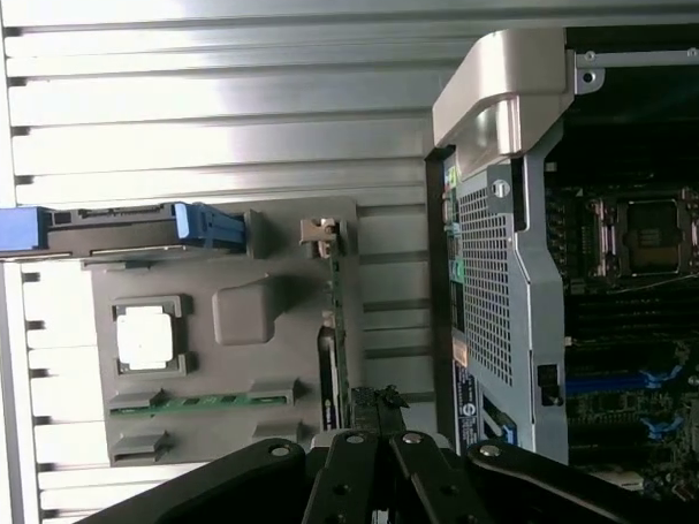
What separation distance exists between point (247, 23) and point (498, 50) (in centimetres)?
24.5

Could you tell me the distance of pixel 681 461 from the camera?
370 millimetres

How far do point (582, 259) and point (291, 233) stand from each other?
23.6 centimetres

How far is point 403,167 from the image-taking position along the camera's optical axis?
0.378m

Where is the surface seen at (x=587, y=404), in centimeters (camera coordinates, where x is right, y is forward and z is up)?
(19.6, 36.6, -11.7)

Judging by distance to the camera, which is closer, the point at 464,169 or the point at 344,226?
the point at 464,169

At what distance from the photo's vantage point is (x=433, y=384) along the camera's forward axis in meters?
0.380

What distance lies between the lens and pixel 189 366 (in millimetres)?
367

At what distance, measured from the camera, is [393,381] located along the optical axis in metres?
0.382

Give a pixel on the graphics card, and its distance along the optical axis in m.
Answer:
(329, 369), 0.299 m

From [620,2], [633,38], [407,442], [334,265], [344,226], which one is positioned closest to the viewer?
[407,442]

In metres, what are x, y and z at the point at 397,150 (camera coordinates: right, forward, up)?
(0.040, 0.377, 0.093)

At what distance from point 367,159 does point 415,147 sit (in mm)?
41

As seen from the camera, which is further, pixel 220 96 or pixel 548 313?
pixel 220 96

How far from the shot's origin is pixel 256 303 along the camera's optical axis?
0.763 ft

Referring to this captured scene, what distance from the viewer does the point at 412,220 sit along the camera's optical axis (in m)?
0.379

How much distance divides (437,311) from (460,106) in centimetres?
17.0

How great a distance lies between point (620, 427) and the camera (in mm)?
367
